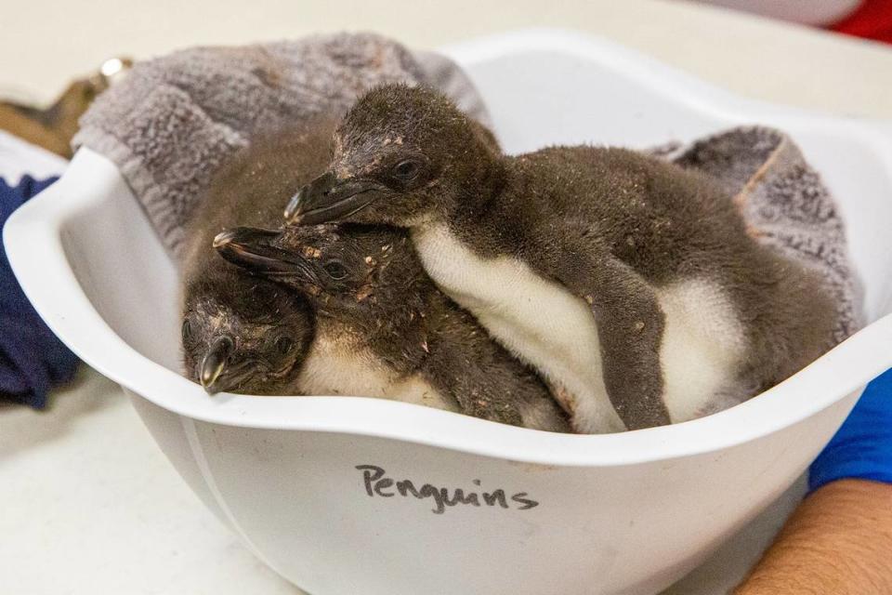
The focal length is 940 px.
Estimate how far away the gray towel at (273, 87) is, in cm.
82.1
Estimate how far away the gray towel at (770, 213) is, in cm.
81.3
